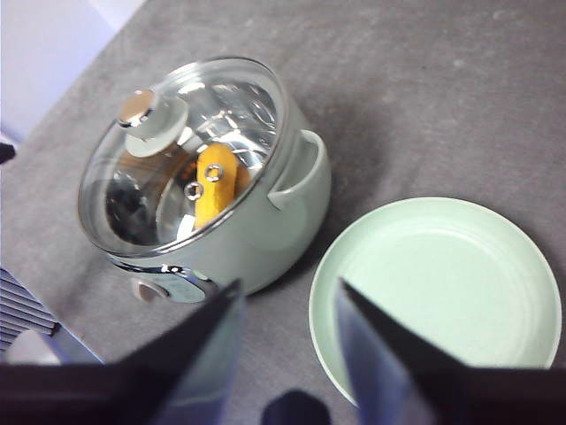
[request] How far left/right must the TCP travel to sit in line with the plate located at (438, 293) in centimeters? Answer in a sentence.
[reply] The horizontal offset in the image from the tool tip to the plate located at (438, 293) is 13.3 centimeters right.
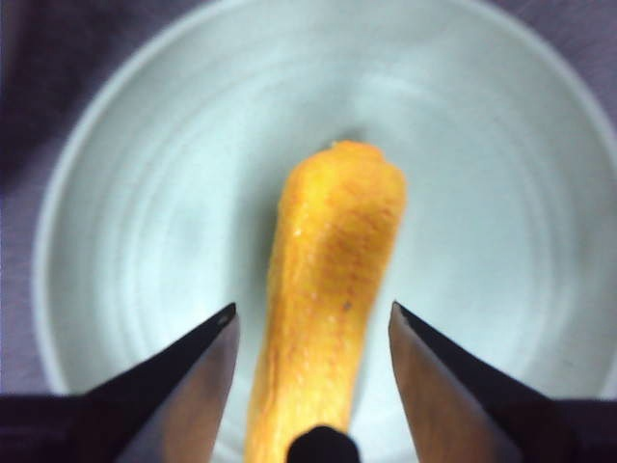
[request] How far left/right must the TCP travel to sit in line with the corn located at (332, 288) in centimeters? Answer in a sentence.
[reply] The horizontal offset in the image from the tool tip to the corn located at (332, 288) is 0.5 centimeters right.
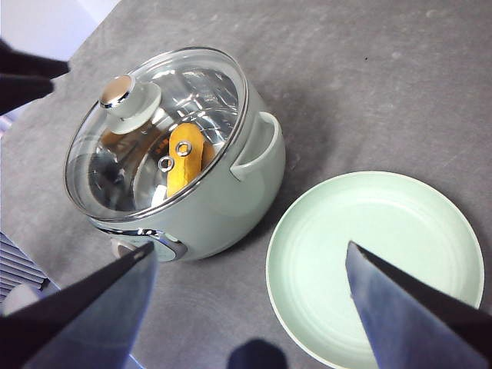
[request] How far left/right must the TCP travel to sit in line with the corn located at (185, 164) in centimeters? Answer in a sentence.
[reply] The horizontal offset in the image from the tool tip to the corn located at (185, 164) is 7.9 centimeters left.
